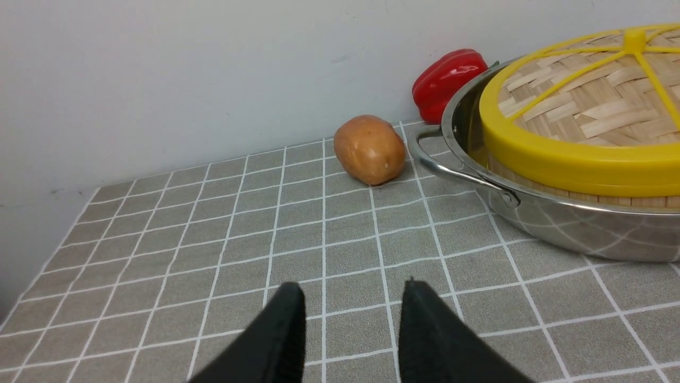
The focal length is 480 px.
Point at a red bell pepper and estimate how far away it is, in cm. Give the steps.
Location: (461, 64)
Endpoints: (419, 111), (472, 49)
Size in pixels = √((472 - 419)² + (111 - 49)²) = 82 px
Physical size ≈ 8.2 cm
Depth = focal length × physical size / size in pixels = 480 × 8.2 / 82 = 48.0 cm
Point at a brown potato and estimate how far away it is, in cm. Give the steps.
Location: (369, 148)
Endpoints: (350, 119), (389, 179)
Size in pixels = √((389 - 350)² + (179 - 119)²) = 72 px
Physical size ≈ 7.1 cm
Depth = focal length × physical size / size in pixels = 480 × 7.1 / 72 = 47.3 cm
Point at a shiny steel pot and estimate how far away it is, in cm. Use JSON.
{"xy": [596, 229], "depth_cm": 28.3}
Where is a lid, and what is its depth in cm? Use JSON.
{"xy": [579, 104], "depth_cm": 30.7}
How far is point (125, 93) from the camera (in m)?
0.546
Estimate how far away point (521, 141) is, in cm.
30.7
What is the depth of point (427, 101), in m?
0.515
